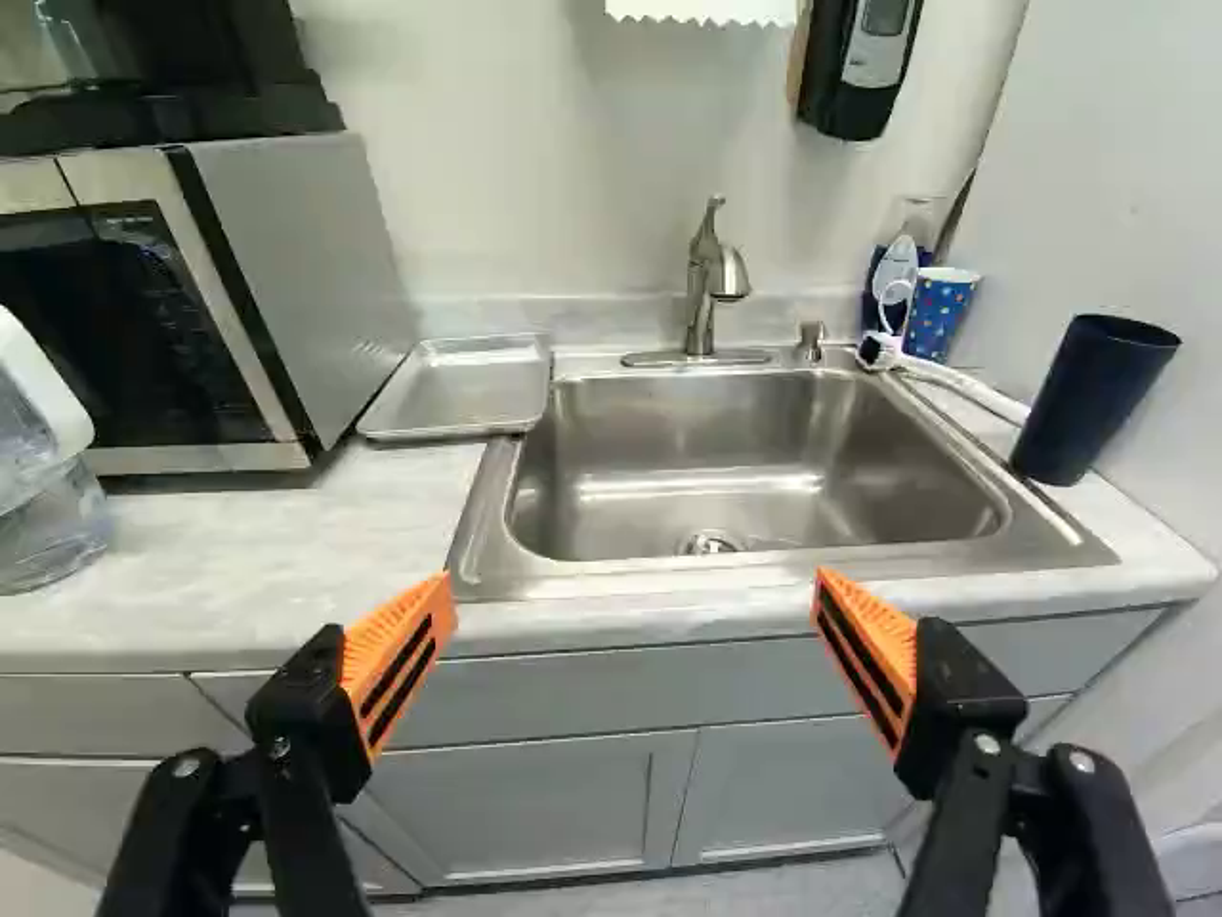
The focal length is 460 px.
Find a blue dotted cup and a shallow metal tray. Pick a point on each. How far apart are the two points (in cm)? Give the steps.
Blue dotted cup: pixel (938, 312), depth ≈ 69.2 cm
Shallow metal tray: pixel (459, 388), depth ≈ 68.8 cm
Offset in the image plane ≈ 73.9 cm
Depth offset = 69.2 - 68.8 = 0.4 cm
Straight-line distance = sqrt(offset in the image plane^2 + depth offset^2) = sqrt(73.9^2 + 0.4^2) = 73.9 cm
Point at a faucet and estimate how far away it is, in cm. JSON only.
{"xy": [713, 283], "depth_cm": 52.5}
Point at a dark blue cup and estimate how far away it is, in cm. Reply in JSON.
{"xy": [1093, 396], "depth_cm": 43.9}
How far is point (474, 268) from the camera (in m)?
0.759
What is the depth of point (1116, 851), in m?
0.080
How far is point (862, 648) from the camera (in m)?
0.141
